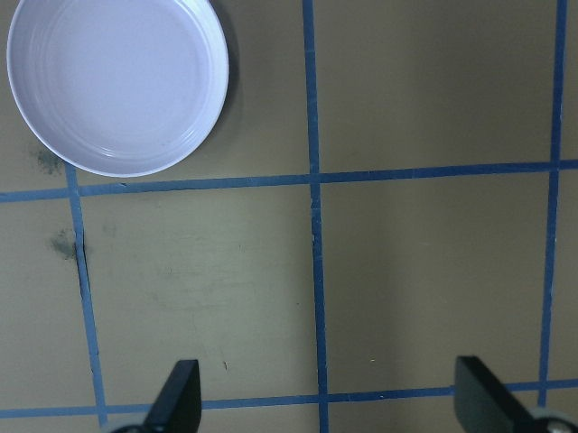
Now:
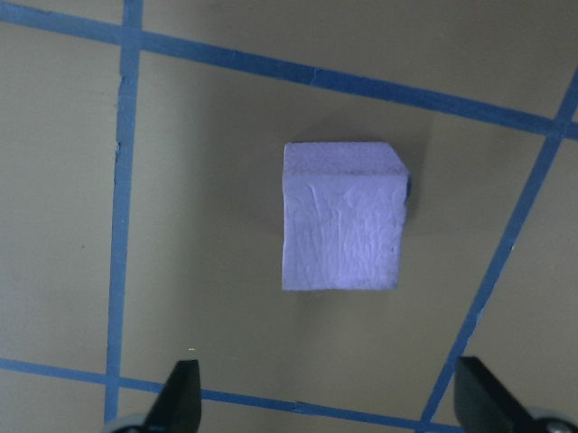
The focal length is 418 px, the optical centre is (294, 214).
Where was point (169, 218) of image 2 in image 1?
[346, 273]
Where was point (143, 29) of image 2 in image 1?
[320, 172]
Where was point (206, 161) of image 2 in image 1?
[363, 233]
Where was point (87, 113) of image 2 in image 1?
[295, 223]
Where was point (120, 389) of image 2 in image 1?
[329, 404]
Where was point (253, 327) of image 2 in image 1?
[409, 334]
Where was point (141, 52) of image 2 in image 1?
[320, 184]
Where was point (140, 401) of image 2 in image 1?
[342, 411]
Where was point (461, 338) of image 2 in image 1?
[546, 309]
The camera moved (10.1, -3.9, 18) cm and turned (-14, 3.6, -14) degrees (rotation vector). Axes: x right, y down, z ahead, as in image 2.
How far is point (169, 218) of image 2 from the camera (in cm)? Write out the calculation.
Same point in image 1: (346, 273)
Lens distortion: small
Corrected for the turn = (346, 273) rotated by (14, -3.6, 14) degrees = (316, 179)
Disparity in x = 316 - 169 = 147 px
Pixels from centre = 316 - 294 = 22 px
Depth = (focal length · move right - pixels from centre · move ahead) / disparity = (418 · 10.1 - 22 · 18) / 147 = (4221.8 - 396) / 147 = 3825.8 / 147 = 26.0 cm
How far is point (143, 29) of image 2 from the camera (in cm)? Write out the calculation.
Same point in image 1: (320, 172)
Lens distortion: small
Corrected for the turn = (320, 172) rotated by (14, -3.6, 14) degrees = (317, 70)
Disparity in x = 317 - 143 = 174 px
Pixels from centre = 317 - 294 = 23 px
Depth = (focal length · move right - pixels from centre · move ahead) / disparity = (418 · 10.1 - 23 · 18) / 174 = (4221.8 - 414) / 174 = 3807.8 / 174 = 21.9 cm
